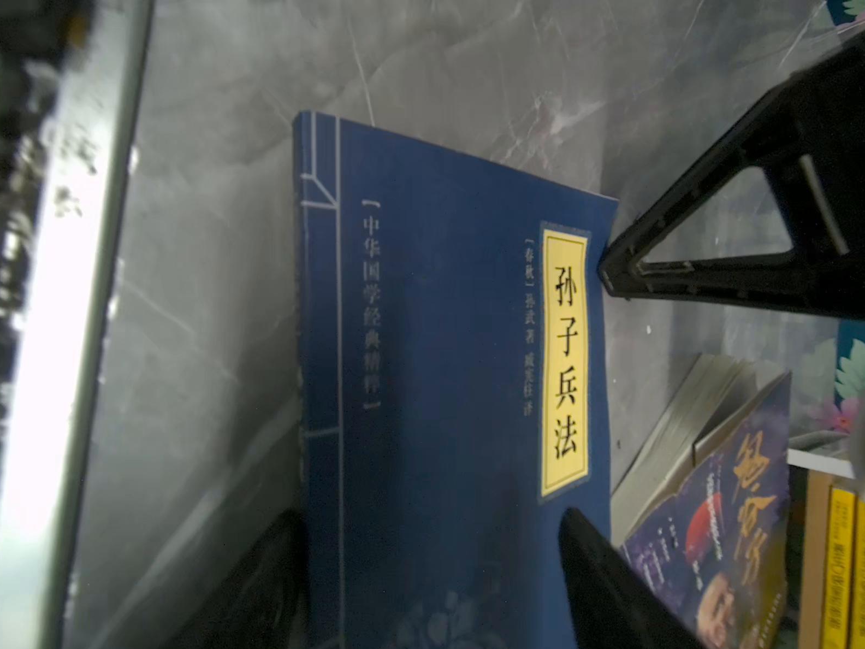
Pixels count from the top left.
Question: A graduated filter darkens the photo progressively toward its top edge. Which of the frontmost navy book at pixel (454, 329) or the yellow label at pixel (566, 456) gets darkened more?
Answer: The frontmost navy book

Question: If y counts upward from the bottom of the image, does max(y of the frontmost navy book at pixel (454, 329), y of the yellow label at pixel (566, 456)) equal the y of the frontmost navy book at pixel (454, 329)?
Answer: Yes

